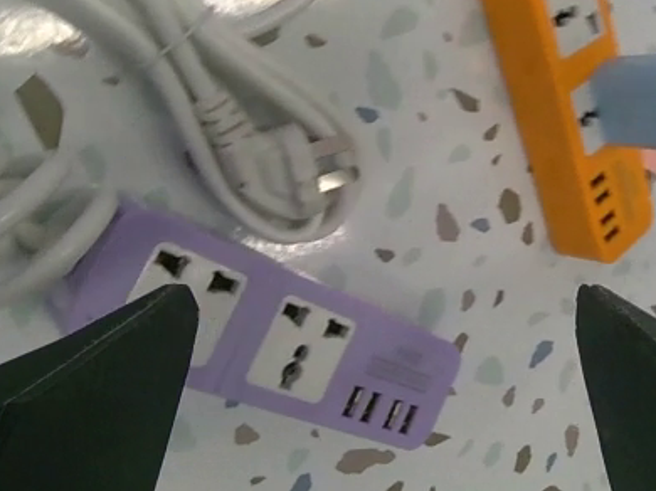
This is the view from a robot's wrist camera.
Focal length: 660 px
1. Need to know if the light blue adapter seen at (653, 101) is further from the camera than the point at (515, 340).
no
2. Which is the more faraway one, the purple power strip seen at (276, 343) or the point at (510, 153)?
the point at (510, 153)
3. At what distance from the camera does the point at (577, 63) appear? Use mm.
around 283 mm
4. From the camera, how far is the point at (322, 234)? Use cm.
around 25.4 cm
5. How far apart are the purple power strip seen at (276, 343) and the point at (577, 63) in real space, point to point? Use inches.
around 7.1 in
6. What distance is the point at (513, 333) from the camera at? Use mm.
around 342 mm
